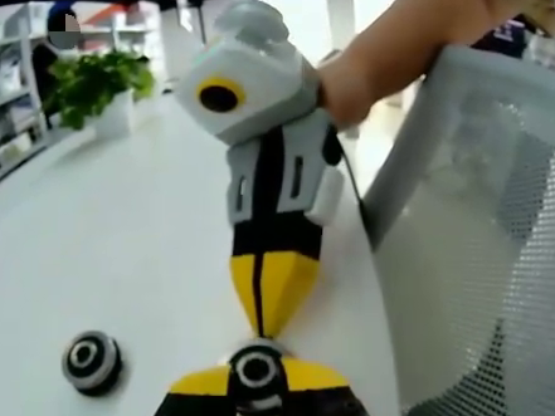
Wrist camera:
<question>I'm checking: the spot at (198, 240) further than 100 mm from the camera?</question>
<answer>Yes</answer>
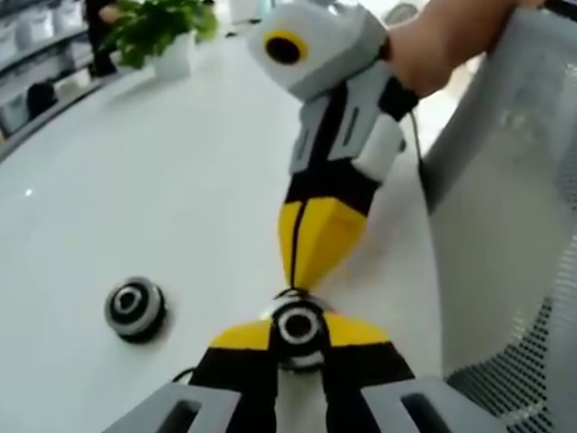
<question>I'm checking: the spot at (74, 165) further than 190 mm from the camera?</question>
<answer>Yes</answer>
